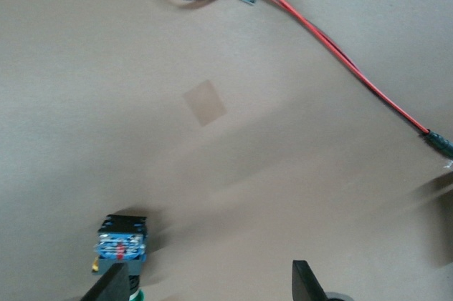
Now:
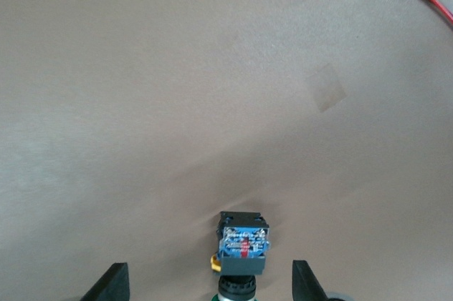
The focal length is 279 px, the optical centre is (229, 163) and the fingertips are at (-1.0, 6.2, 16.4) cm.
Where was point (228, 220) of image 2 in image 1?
[107, 226]
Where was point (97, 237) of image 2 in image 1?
out of view
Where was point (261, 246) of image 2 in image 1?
[135, 250]
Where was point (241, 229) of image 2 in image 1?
[116, 235]
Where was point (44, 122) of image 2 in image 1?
out of view
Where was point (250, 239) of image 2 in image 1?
[124, 244]
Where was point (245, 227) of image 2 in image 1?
[119, 233]
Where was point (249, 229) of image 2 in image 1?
[123, 235]
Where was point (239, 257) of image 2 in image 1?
[114, 259]
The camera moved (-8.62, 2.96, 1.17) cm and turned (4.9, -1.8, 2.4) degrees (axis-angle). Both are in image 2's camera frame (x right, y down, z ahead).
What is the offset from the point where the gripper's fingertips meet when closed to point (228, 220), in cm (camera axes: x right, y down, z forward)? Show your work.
In image 1: (107, 226)
Lens distortion: small
Corrected for the turn = (107, 226) rotated by (-4.9, 1.8, -2.4) degrees = (118, 256)
Disparity in x = 118 - 228 = -110 px
Pixels from centre = 118 - 229 = -111 px
Depth = (focal length * move right - pixels from centre * move ahead) / disparity = (279 * (-8.62) - (-111) * 1.17) / (-110) = (-2404.98 - (-129.87)) / (-110) = -2275.11 / (-110) = 20.7 cm
Right of the camera = (x - centre x) * depth / focal length = (228 - 229) * 20.7 / 279 = -0.1 cm
Down from the camera = (y - centre y) * depth / focal length = (220 - 163) * 20.7 / 279 = 4.2 cm
From the fingertips = (right, down, depth) - fingertips = (-0.1, 4.2, 20.7) - (-1.0, 6.2, 16.4) = (0.9, -2.0, 4.3) cm
Is that point where the fingertips would close? no
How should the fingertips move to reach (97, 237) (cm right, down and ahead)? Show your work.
In image 1: out of view, so can't triangulate
Estimated depth: about 21.0 cm
Right of the camera: about -10.1 cm
Down from the camera: about 5.7 cm
From the fingertips = (right, down, depth) - fingertips = (-10.1, 5.7, 21.0) - (-1.0, 6.2, 16.4) = (-9.1, -0.5, 4.6) cm
Is that point where the fingertips would close? no
